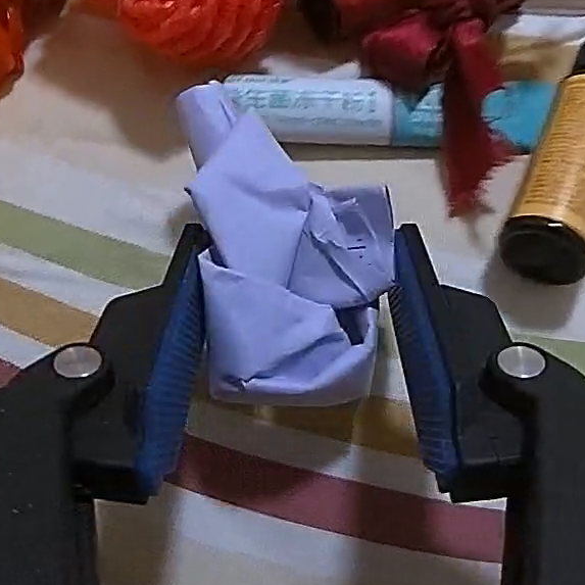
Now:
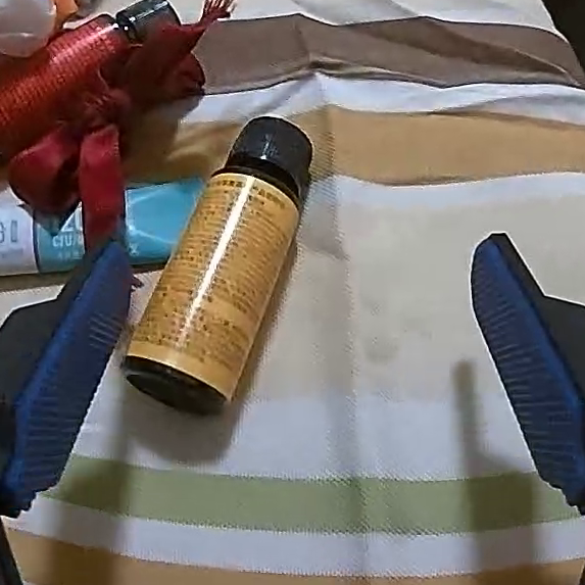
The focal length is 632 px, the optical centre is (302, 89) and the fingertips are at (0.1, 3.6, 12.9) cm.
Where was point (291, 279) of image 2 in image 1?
out of view
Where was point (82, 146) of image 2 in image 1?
[454, 33]
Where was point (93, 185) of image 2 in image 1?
[475, 67]
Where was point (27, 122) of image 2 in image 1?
[378, 5]
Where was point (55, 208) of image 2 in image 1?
[417, 86]
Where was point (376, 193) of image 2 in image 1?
out of view
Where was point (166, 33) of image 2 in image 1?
out of view
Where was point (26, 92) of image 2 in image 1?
out of view
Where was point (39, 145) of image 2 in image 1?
[403, 28]
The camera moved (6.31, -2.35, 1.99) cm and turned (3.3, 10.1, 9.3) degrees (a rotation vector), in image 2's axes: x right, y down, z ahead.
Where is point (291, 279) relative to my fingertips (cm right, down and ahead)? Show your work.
Match in image 1: out of view, so can't triangulate
Depth by eye ≈ 14.3 cm
Right of the camera = (x − centre x) × depth / focal length = (291 − 302) × 14.3 / 632 = -0.2 cm
Down from the camera = (y − centre y) × depth / focal length = (279 − 89) × 14.3 / 632 = 4.3 cm
Offset = (right, down, depth) − fingertips = (-0.2, 4.3, 14.3) − (0.1, 3.6, 12.9) = (-0.3, 0.7, 1.4) cm
Would the fingertips close on that exact spot? maybe
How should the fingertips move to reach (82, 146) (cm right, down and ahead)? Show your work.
Match in image 1: (454, 33)
Lens distortion: small
Without the rotation = (454, 33) rotated by (-3.3, -10.1, -9.3) degrees = (332, 56)
Parallax in x = 332 − 82 = 250 px
Pixels from centre = 332 − 302 = 30 px
Depth = (focal length × move right − pixels from centre × move ahead) / parallax = (632 × 6.31 − 30 × 1.99) / 250 = (3987.92 − 59.7) / 250 = 3928.22 / 250 = 15.7 cm
Right of the camera ≈ -5.8 cm
Down from the camera ≈ 1.5 cm
Offset = (right, down, depth) − fingertips = (-5.8, 1.5, 15.7) − (0.1, 3.6, 12.9) = (-5.9, -2.1, 2.8) cm
Would the fingertips close on that exact spot? no
